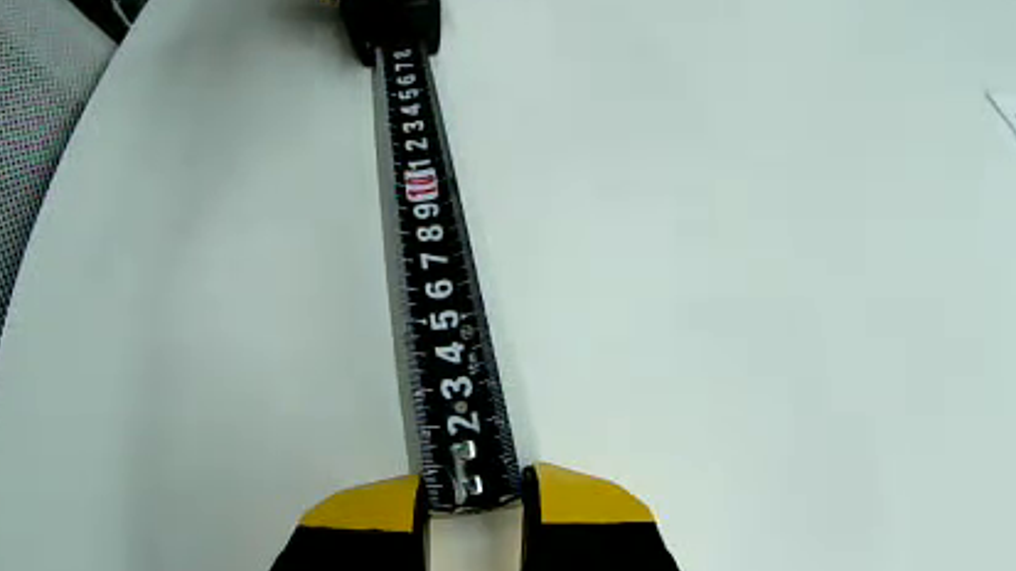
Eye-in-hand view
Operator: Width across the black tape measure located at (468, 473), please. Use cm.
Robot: Roughly 2 cm
